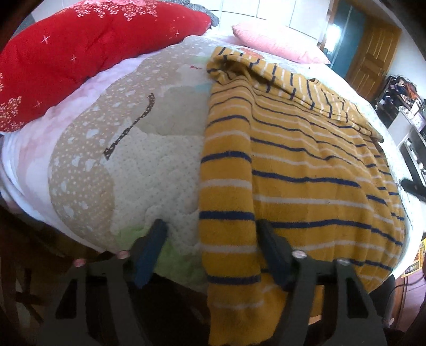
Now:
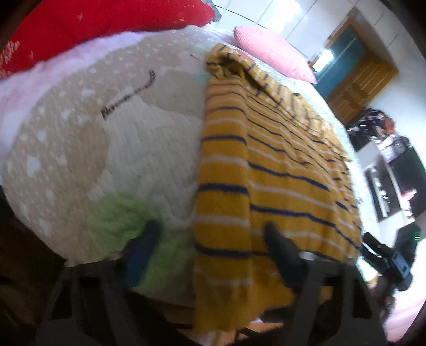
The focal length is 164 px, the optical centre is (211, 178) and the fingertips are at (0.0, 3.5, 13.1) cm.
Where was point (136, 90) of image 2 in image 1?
[135, 120]
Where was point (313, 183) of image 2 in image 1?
[339, 182]
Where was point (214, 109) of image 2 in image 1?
[212, 122]
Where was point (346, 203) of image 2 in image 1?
[384, 192]
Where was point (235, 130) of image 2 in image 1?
[231, 145]
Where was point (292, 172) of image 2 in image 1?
[313, 174]
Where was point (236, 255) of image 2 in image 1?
[241, 281]
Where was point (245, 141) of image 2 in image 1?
[246, 155]
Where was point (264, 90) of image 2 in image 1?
[273, 83]
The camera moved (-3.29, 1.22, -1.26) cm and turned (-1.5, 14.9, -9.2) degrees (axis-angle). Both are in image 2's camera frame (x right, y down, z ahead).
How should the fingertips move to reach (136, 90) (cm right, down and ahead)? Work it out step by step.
In image 1: (135, 120)
Lens distortion: too large to triangulate
Estimated depth ≈ 15.6 cm
Right of the camera ≈ -8.7 cm
Down from the camera ≈ -10.3 cm
From the fingertips = (right, down, depth) − fingertips = (-8.7, -10.3, 15.6) − (0.0, 3.5, 13.1) = (-8.7, -13.8, 2.5) cm
Would closing now pinch that exact spot? no
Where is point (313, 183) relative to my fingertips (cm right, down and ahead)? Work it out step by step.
In image 1: (339, 182)
Lens distortion: too large to triangulate
Estimated depth ≈ 17.6 cm
Right of the camera ≈ 12.7 cm
Down from the camera ≈ 0.7 cm
From the fingertips = (right, down, depth) − fingertips = (12.7, 0.7, 17.6) − (0.0, 3.5, 13.1) = (12.7, -2.8, 4.5) cm
Would closing now pinch that exact spot? no
